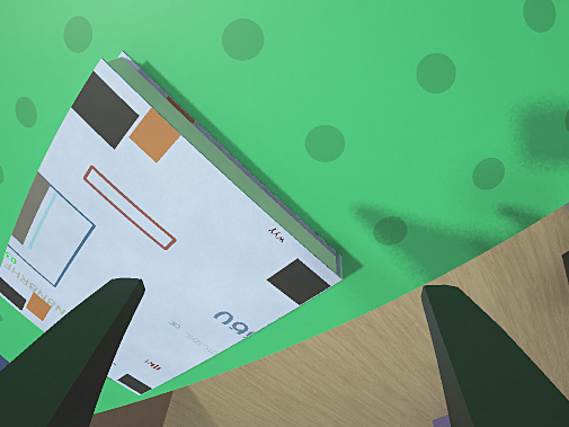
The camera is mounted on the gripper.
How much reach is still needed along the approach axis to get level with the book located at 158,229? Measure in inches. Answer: 3.0 inches.
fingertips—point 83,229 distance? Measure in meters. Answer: 0.141 meters.
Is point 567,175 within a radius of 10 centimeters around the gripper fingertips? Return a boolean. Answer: False
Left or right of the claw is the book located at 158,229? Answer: Left.
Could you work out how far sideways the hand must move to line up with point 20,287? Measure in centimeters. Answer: 19.9 centimeters left.
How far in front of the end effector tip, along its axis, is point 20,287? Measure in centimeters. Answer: 7.9 centimeters.
